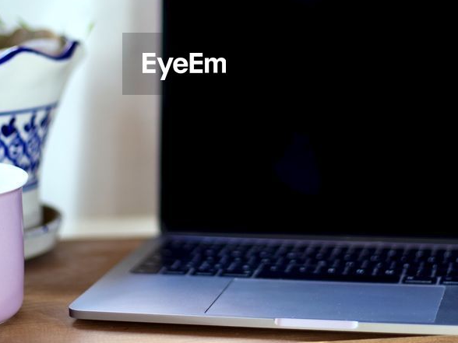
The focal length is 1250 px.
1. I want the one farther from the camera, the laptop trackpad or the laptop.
Of the laptop trackpad and the laptop, the more distant from the viewpoint is the laptop.
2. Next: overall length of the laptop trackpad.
Taking its longest dimension, the laptop trackpad measures about 13.1 cm.
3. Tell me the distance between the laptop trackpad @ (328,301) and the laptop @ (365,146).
A straight line from the laptop trackpad @ (328,301) to the laptop @ (365,146) would be 16.2 cm long.
